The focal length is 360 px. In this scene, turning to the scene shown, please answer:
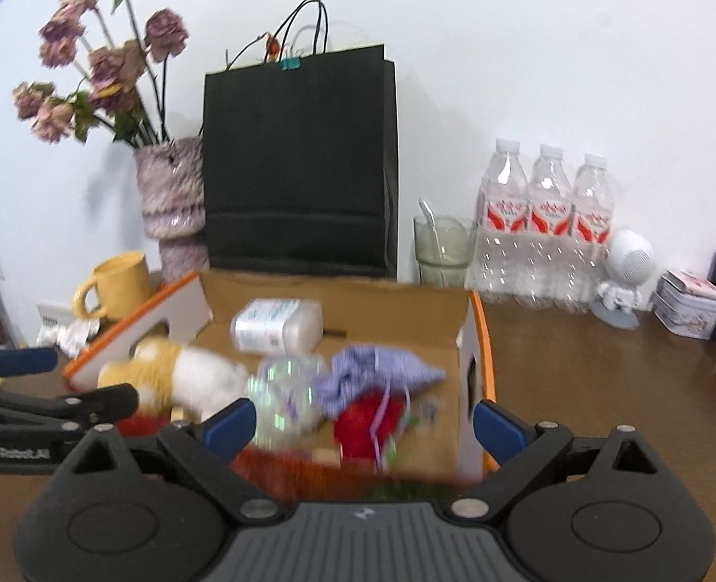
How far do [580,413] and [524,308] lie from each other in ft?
0.700

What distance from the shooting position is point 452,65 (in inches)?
16.02

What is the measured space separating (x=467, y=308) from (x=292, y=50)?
44.1 cm

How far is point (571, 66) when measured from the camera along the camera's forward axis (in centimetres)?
35.7

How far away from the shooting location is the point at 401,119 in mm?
459

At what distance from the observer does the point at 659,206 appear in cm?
39.3

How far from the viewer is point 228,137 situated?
0.414 meters

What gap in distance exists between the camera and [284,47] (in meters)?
0.441

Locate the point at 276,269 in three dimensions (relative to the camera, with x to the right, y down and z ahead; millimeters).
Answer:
(-107, -29, 466)

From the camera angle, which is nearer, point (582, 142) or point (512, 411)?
point (512, 411)

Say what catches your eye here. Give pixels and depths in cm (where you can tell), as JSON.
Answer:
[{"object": "glass", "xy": [443, 250]}, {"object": "tin", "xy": [686, 303]}, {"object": "white figurine", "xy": [626, 270], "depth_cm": 38.8}, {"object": "white bottle", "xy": [279, 327], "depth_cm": 34.1}, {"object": "purple pouch", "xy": [375, 371], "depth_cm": 22.2}]

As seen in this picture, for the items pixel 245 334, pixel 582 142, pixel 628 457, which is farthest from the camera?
pixel 582 142

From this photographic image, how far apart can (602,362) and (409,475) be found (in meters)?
0.321

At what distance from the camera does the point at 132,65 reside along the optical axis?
1.048 feet

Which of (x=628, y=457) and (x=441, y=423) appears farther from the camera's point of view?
(x=441, y=423)

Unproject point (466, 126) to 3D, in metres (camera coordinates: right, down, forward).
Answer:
(0.146, -0.228, 0.440)

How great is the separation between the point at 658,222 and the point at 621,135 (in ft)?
0.485

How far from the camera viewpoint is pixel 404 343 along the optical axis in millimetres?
387
